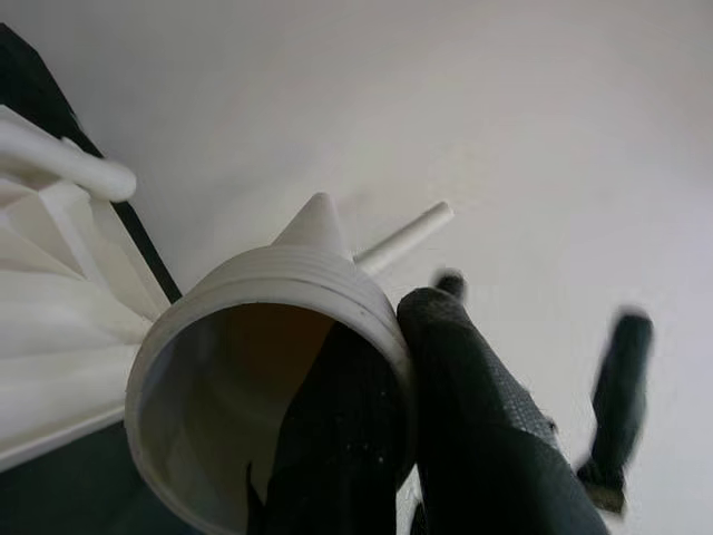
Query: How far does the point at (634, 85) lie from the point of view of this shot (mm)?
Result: Roughly 822 mm from the viewpoint.
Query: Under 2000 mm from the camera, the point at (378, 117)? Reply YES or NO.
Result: YES
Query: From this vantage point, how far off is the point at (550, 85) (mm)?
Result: About 809 mm from the camera.
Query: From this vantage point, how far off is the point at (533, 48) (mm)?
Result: Somewhere near 805 mm.
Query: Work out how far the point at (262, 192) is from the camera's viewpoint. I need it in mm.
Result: 841 mm, roughly.
